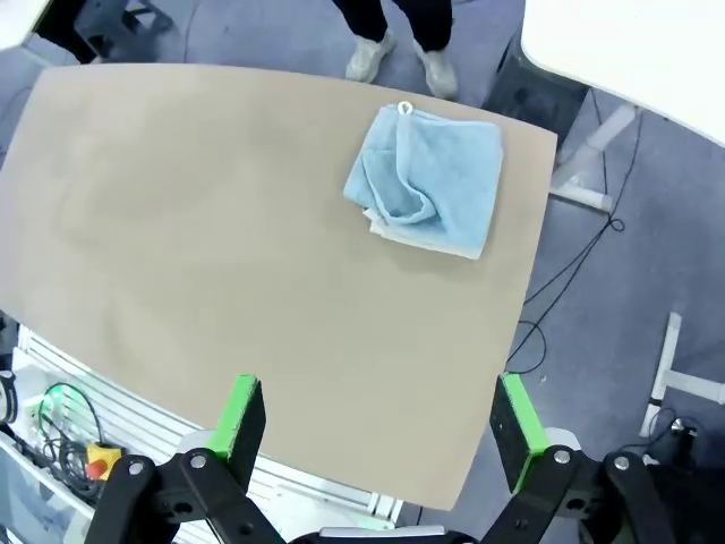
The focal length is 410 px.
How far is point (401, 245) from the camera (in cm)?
58.3
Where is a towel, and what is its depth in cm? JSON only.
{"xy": [424, 176], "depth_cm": 52.7}
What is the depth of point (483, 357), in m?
0.557
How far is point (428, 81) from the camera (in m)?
1.454
